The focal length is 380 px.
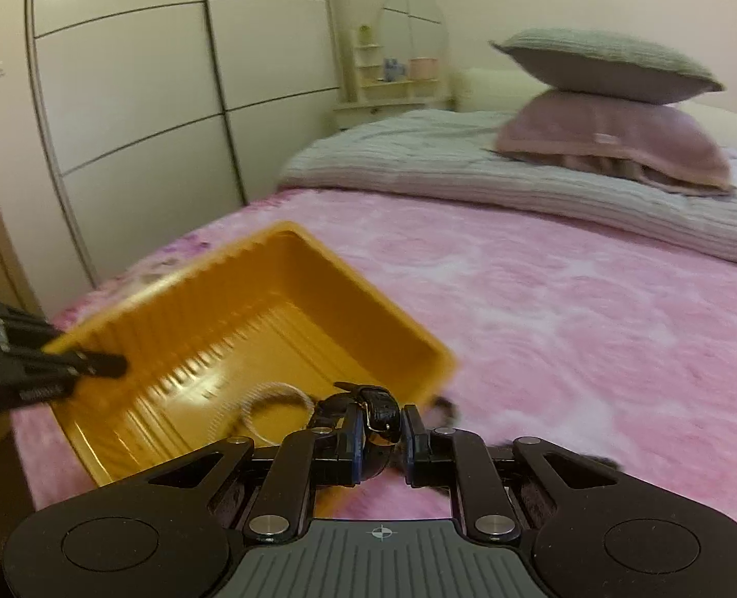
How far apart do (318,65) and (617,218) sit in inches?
81.18

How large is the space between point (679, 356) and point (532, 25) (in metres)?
1.926

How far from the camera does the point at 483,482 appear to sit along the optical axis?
67mm

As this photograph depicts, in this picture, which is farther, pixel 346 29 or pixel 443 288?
pixel 346 29

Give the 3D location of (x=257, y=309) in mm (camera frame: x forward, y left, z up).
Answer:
(361, 107, -9)

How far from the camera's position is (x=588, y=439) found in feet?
0.876

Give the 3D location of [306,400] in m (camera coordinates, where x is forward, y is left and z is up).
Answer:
(0.309, 0.052, -0.084)

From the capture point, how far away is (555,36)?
0.518m

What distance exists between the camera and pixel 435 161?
74.2 centimetres

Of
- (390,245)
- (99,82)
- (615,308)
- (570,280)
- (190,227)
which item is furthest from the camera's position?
(190,227)

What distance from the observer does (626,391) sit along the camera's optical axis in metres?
0.301

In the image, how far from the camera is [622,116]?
540mm

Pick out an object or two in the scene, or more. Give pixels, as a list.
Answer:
- black-strap watch (377, 408)

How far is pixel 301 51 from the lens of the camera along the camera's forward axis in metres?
1.875

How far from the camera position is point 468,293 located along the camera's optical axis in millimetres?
473

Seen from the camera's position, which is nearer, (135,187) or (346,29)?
(135,187)

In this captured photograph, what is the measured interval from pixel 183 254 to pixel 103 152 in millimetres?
1071

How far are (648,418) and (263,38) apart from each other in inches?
86.70
